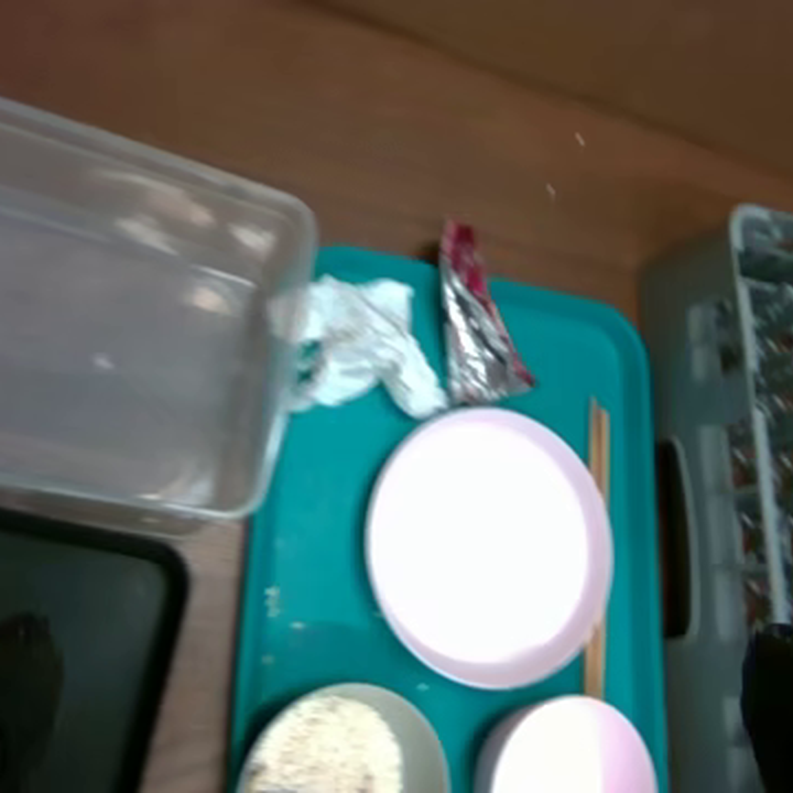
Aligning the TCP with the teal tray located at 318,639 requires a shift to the left.
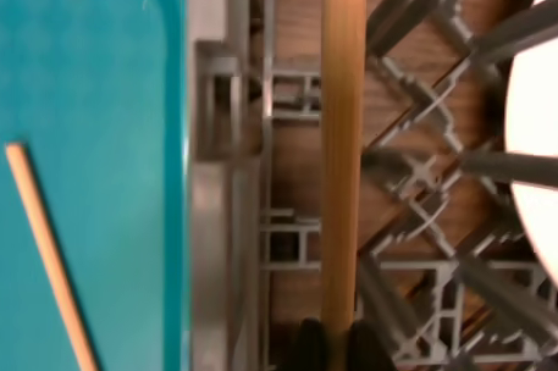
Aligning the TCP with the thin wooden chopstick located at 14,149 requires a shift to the left.
